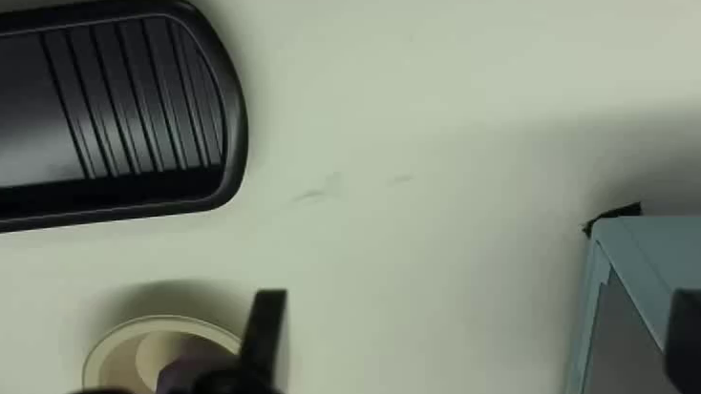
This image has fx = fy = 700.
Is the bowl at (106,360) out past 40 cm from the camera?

yes

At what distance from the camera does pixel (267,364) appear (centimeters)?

Maybe 12.5 cm.

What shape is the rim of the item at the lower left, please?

Its rim is round.

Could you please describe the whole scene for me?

A pale, lightly marked surface holds a black ridged tray at the upper left and a cream container with something dark purple inside it at the lower left. A blue-grey boxy object stands at the right, with a bit of black material at its corner. Dark, blurry gripper fingers reach in from the bottom and right edges.

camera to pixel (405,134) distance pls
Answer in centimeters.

Roughly 50.6 cm from the viewpoint.

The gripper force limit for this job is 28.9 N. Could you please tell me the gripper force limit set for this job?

The gripper force limit is 28.9 N.

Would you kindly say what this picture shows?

It shows a close view of a pale surface with a black ridged tray, a cream container and a blue-grey boxy object, with dark gripper fingers at the edges.

